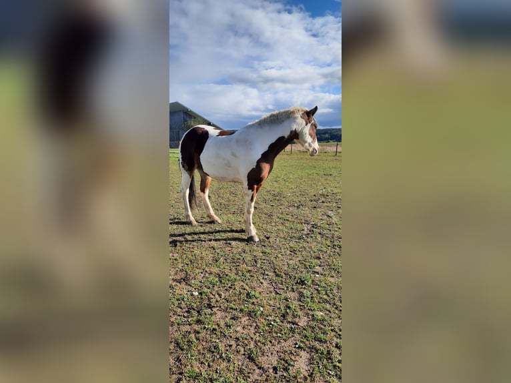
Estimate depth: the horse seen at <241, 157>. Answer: 4.30 m
